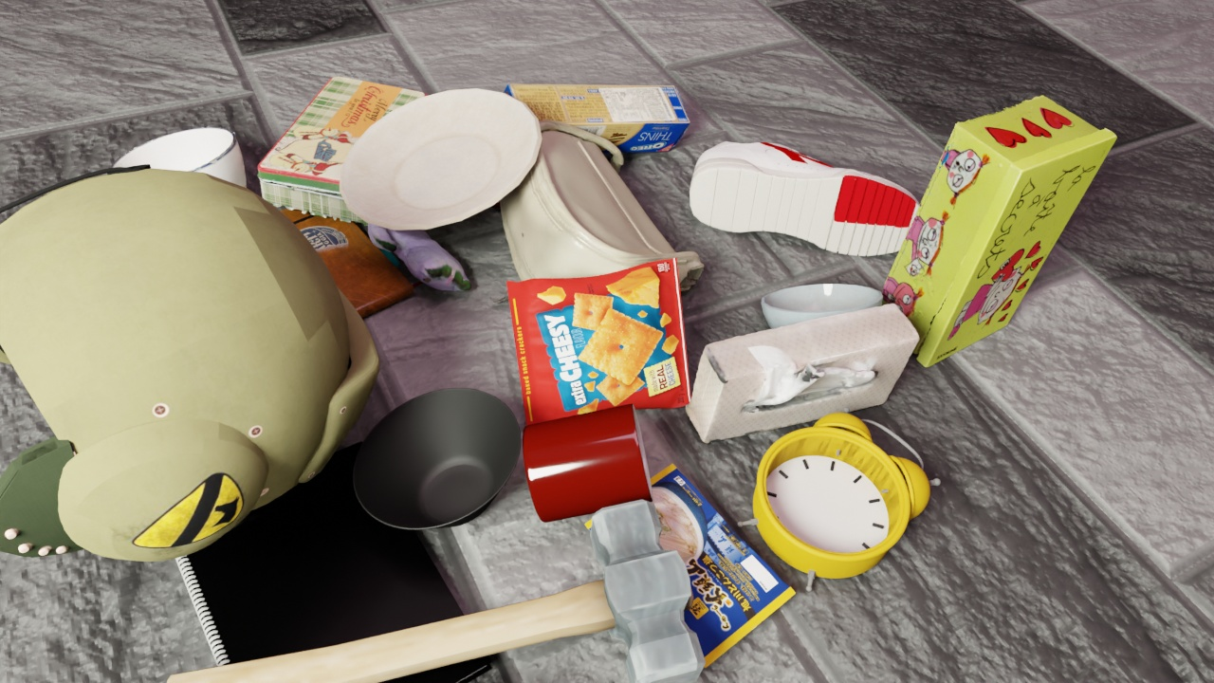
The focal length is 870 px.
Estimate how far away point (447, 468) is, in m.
0.616
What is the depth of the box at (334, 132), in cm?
89.4
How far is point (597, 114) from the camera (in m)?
0.906
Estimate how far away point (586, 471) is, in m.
0.623
